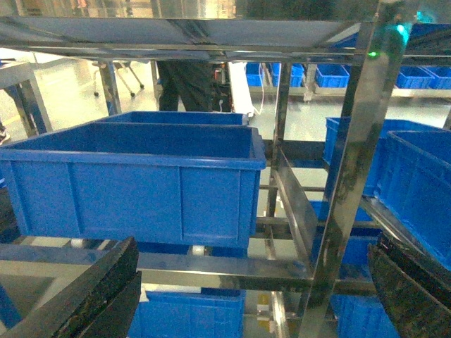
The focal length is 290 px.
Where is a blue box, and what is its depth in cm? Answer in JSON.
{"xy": [156, 183], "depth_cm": 47.6}
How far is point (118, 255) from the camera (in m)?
0.087
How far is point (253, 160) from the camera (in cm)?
44.9
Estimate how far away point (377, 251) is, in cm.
9.6
